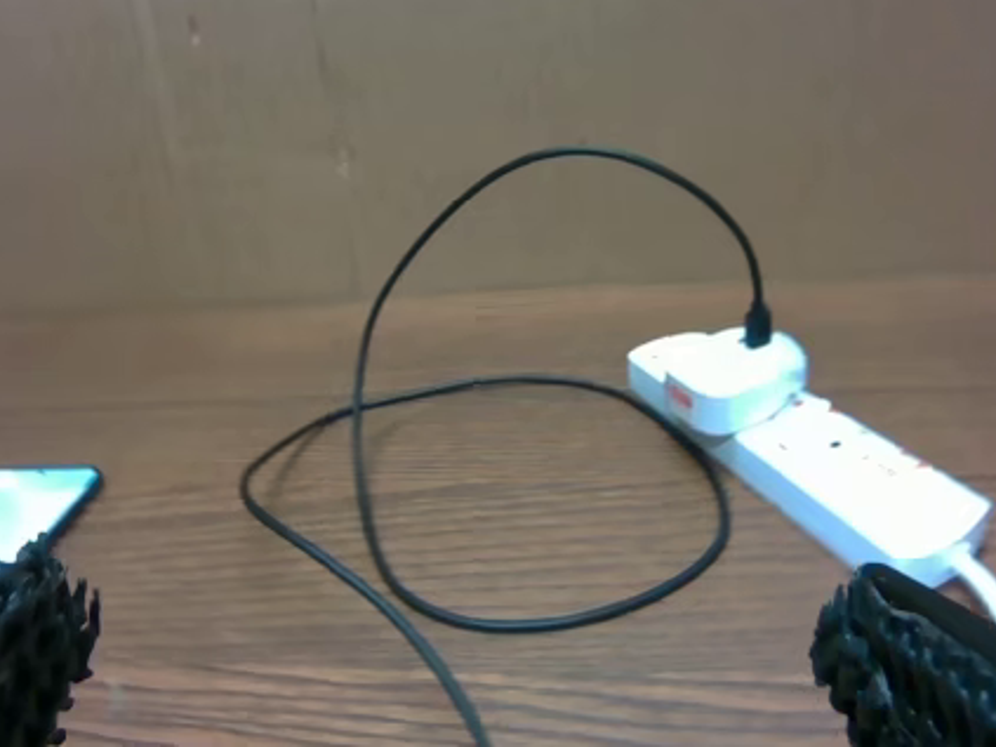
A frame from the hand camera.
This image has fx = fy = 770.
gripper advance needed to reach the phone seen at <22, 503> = 26.8 cm.
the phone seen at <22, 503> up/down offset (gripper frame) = Down 19.7 cm.
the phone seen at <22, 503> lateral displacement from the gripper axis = Left 25.3 cm.
